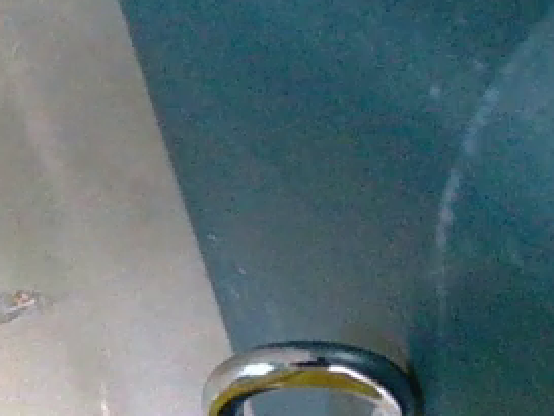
**Question:** Need depth of the surface at (165, 181) from the camera. Measure in cm. Digits only.
**Answer:** 11.7

**Question:** What depth would a depth sensor at the camera report for the surface at (55, 31) (cm)? Digits only.
**Answer:** 9.4

**Question:** How far from the camera would you say the surface at (155, 279) is (cm)? Digits only.
**Answer:** 12.6

**Question:** Tell me the distance from the camera to the surface at (398, 388). Measure in cm. Digits only.
**Answer:** 8.1

**Question:** Quick one: the surface at (49, 333) or the surface at (171, 17), which is farther out from the camera?
**Answer:** surface at (49, 333)

**Question:** What's the camera's distance to the surface at (29, 222) (cm)? Digits only.
**Answer:** 10.6

